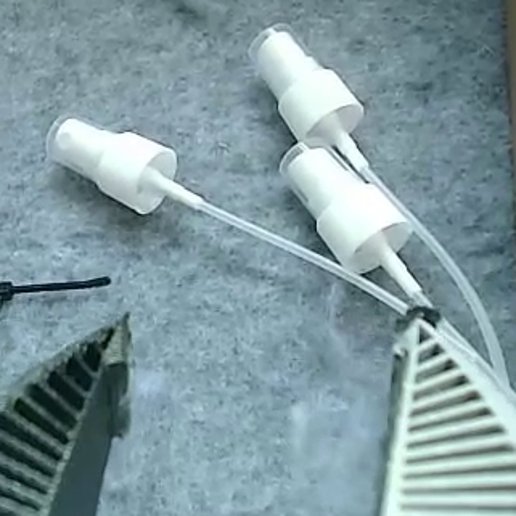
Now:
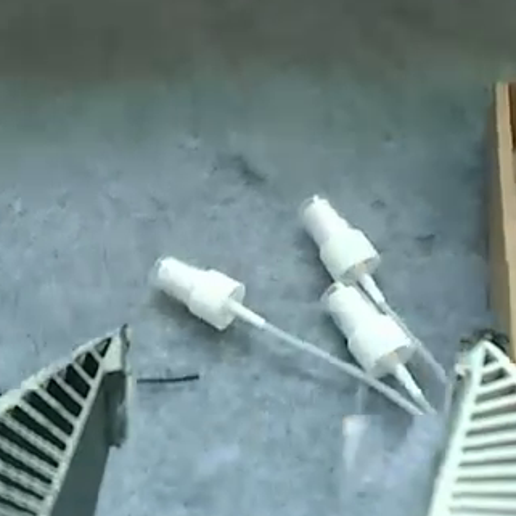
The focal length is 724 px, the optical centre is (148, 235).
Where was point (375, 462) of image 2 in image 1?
[353, 388]
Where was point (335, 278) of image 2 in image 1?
[298, 138]
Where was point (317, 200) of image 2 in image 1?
[274, 33]
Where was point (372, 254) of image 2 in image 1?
[348, 102]
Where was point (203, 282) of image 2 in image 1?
[118, 150]
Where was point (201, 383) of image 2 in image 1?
[114, 288]
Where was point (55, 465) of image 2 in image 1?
on the gripper
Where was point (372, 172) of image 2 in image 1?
[352, 3]
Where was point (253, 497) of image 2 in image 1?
[183, 444]
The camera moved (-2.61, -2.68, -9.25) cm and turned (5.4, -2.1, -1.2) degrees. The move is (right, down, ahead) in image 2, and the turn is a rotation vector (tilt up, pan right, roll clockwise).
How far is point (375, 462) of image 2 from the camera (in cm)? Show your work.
Same point in image 1: (353, 388)
Lens distortion: small
With the camera's turn undone = (353, 388) rotated by (-5.4, 2.1, 1.2) degrees = (384, 468)
Disparity in x = 384 - 375 = 9 px, too small to triangulate
Estimated depth ≈ 28.6 cm
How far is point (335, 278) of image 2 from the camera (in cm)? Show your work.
Same point in image 1: (298, 138)
Lens distortion: small
With the camera's turn undone = (298, 138) rotated by (-5.4, 2.1, 1.2) degrees = (326, 210)
Disparity in y = 210 - 278 = -68 px
Pixels from centre = 210 - 235 = -25 px
Depth = (focal length · move down - pixels from centre · move ahead) / disparity = (724 · (-2.68) - (-25) · (-9.25)) / (-68) = (-1940.32 - 231.25) / (-68) = -2171.57 / (-68) = 31.9 cm
